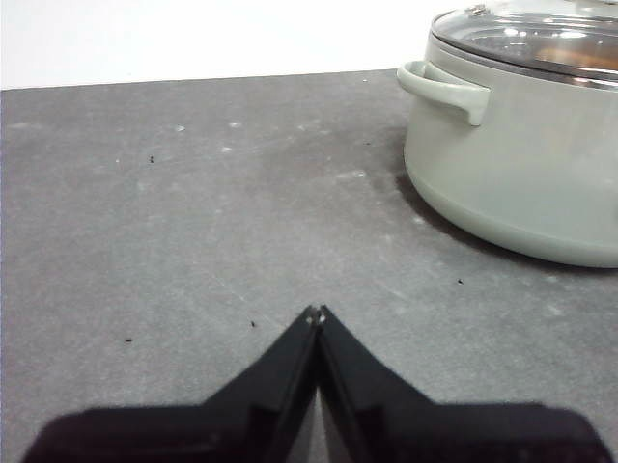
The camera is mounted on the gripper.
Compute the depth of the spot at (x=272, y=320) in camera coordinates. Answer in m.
Approx. 0.274 meters

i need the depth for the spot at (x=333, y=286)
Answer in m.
Approx. 0.301 meters

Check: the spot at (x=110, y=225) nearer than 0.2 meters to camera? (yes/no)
No

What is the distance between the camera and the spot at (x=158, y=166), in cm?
Approx. 43.9 centimeters

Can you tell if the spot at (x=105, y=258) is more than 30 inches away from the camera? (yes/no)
No

